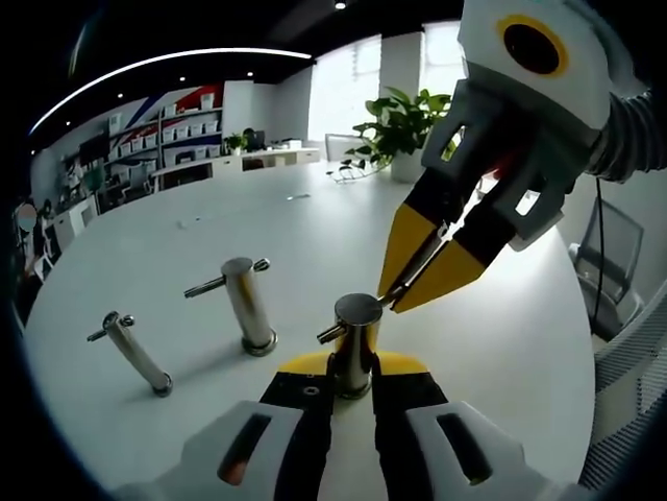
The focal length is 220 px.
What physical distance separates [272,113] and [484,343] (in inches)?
225.82

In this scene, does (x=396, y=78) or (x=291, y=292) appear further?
(x=396, y=78)

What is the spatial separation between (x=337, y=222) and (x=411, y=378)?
0.292m

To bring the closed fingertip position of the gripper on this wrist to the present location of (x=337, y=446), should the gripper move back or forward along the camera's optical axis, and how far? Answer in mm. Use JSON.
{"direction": "back", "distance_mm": 33}

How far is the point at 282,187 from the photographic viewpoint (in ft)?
1.872

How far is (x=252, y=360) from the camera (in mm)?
127

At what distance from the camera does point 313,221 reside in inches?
13.61

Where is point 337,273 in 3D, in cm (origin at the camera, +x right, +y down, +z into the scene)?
(-1.0, 1.8, 22.3)

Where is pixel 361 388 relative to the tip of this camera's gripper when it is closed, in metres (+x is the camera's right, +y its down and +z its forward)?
(0.004, 0.016, -0.007)

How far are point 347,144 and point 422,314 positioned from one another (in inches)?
65.18

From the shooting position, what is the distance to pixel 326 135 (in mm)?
1456

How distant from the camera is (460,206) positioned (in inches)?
3.81

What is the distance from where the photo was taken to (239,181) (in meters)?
0.682

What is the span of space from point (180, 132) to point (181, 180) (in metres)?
1.032

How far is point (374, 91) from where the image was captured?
8.374 feet

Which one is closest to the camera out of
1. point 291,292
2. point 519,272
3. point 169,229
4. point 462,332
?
point 462,332

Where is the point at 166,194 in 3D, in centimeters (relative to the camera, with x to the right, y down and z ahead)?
(-65.6, -22.1, 58.2)

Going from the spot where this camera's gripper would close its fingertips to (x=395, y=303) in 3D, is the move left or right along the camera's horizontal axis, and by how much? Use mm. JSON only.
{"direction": "right", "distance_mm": 20}

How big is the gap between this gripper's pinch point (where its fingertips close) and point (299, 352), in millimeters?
43

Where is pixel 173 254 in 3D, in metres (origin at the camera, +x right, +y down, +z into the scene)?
(-0.239, -0.002, 0.237)

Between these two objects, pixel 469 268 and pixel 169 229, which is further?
pixel 169 229

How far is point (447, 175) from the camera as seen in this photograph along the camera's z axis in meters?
0.092

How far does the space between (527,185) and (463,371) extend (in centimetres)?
12.3

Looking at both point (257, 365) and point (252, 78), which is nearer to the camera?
point (257, 365)

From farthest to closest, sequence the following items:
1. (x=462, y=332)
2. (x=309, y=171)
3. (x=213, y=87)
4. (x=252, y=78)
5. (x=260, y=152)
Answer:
(x=252, y=78) → (x=213, y=87) → (x=260, y=152) → (x=309, y=171) → (x=462, y=332)

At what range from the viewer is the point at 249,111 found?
12.798 feet

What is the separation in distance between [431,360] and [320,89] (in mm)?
4474
